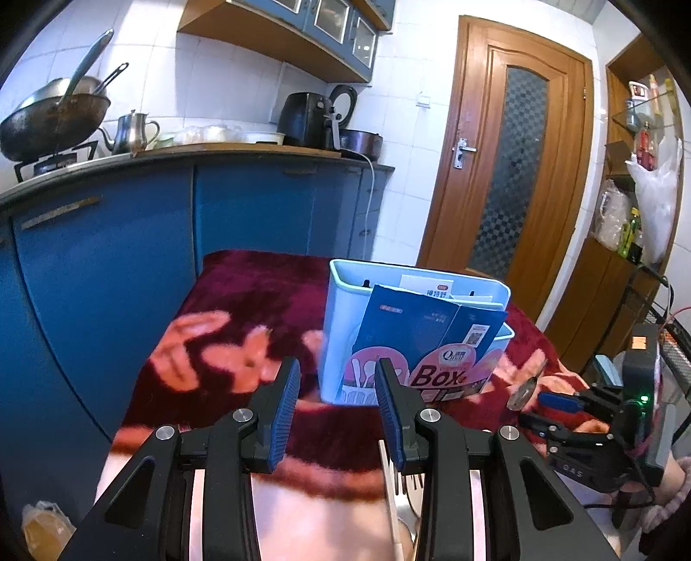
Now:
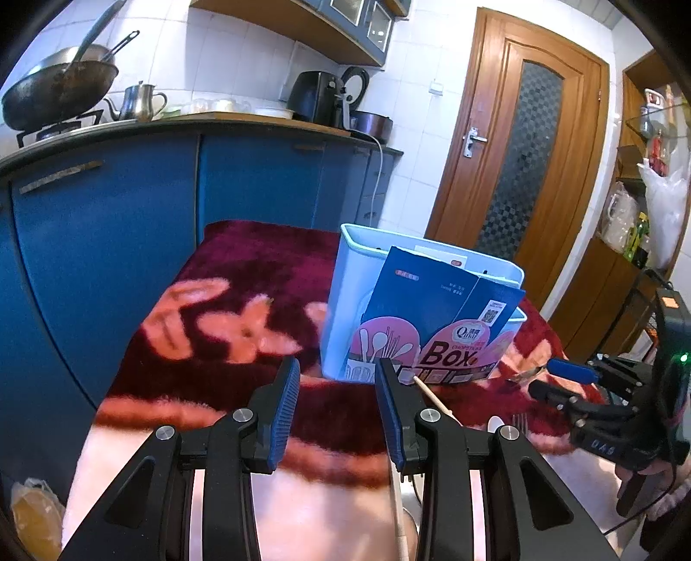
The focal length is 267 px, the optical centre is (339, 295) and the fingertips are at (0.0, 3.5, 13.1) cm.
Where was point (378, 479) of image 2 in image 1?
[374, 493]
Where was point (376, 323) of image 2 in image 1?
[366, 353]
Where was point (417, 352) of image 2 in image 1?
[407, 376]
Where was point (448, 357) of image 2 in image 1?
[437, 378]
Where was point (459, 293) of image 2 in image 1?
[441, 321]
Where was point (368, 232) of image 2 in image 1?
[356, 266]
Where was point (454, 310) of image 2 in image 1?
[439, 336]
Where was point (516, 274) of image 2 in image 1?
[502, 293]
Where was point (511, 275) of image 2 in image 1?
[497, 294]
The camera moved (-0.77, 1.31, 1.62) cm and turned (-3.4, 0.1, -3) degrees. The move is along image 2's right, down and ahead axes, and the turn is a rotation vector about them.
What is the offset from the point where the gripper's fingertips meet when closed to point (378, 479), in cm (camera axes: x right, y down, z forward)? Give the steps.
Same point in image 1: (374, 493)
Lens distortion: too large to triangulate
Estimated depth ≈ 14.1 cm
Right of the camera ≈ 2.5 cm
Down from the camera ≈ 11.9 cm
From the fingertips = (right, down, depth) − fingertips = (2.5, 11.9, 14.1) − (0.0, 3.5, 13.1) = (2.5, 8.4, 1.0) cm
Between the fingers? no
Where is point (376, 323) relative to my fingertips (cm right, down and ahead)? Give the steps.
Same point in image 1: (366, 353)
Lens distortion: small
Without the rotation = (366, 353) rotated by (3.4, -0.1, 3) degrees = (363, 338)
Disparity in y = 338 − 323 = 15 px
Pixels from centre = 338 − 295 = 43 px
Depth = (focal length × move down − pixels from centre × move ahead) ÷ disparity = (267 × 1.31 − 43 × 1.62) ÷ 15 = (349.77 − 69.66) ÷ 15 = 280.11 ÷ 15 = 18.7 cm
Right of the camera = (x − centre x) × depth ÷ focal length = (376 − 339) × 18.7 ÷ 267 = 2.6 cm
Down from the camera = (y − centre y) × depth ÷ focal length = (323 − 295) × 18.7 ÷ 267 = 2.0 cm
From the fingertips = (right, down, depth) − fingertips = (2.6, 2.0, 18.7) − (0.0, 3.5, 13.1) = (2.6, -1.5, 5.6) cm
Between the fingers? no
